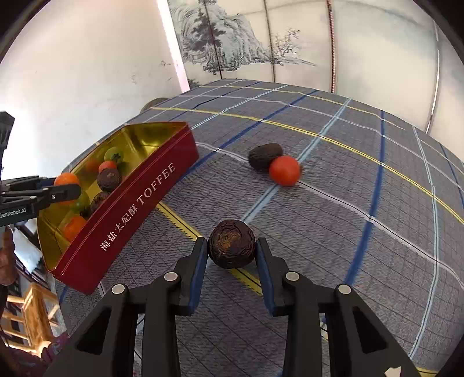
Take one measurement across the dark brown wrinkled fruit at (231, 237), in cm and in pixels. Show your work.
Actual size: about 3.2 cm
Edge pixels: (231, 268), (232, 219)
Size in the image = sqrt((232 - 231)^2 + (268 - 219)^2) = 49 px
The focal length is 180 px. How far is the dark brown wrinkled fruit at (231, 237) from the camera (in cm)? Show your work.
Depth = focal length * actual size / size in the image = 180 * 3.2 / 49 = 11.8 cm
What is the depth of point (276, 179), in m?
0.17
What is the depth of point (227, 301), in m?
0.11
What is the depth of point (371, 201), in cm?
14.4
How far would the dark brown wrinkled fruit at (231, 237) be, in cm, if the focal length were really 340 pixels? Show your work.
Depth = focal length * actual size / size in the image = 340 * 3.2 / 49 = 22.2 cm
